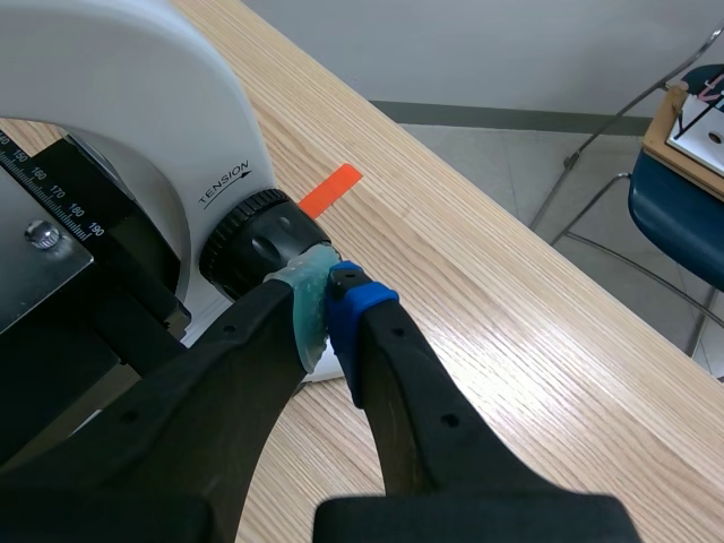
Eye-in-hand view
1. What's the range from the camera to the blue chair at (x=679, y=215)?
Around 32.2 inches.
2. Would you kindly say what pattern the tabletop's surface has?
Striped wood grain
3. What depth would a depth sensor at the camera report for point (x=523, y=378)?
Around 13.2 inches.
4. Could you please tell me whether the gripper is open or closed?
The gripper is closed, with its fingertips together.
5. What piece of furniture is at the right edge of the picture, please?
A blue chair
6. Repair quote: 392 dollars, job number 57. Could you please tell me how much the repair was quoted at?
392 dollars
